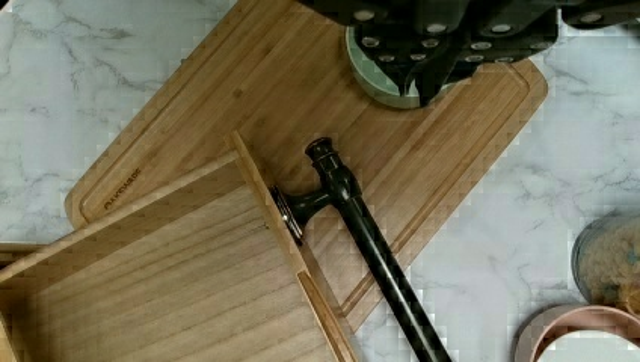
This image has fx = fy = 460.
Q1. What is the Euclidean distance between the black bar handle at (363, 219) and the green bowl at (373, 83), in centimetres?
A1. 11.8 centimetres

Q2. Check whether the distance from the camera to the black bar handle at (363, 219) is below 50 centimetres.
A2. yep

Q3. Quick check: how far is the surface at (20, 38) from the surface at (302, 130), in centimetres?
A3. 33.0 centimetres

